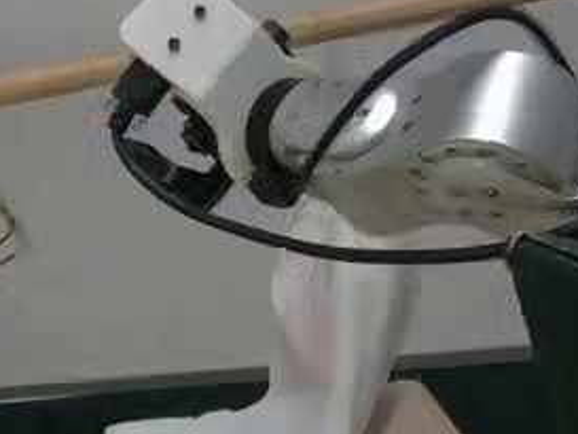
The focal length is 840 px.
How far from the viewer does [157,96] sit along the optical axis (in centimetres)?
38.9

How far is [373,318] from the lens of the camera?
573 mm

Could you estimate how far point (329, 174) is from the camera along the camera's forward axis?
341mm

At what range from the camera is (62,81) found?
70.8 cm

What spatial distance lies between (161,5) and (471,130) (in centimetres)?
15.4

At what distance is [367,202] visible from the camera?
0.34 m

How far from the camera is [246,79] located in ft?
1.21

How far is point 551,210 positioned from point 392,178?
5.6 centimetres

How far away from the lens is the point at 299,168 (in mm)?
354

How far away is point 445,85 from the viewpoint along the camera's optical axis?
1.007 ft

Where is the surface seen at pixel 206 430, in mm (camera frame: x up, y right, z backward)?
(-171, -66, -662)

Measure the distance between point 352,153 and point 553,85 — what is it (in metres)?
0.07

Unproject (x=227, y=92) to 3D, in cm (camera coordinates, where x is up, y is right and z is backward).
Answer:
(5.5, -2.8, -36.8)

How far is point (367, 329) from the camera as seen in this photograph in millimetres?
574

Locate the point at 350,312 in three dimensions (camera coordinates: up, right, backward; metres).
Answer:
(-0.064, 0.039, -0.573)
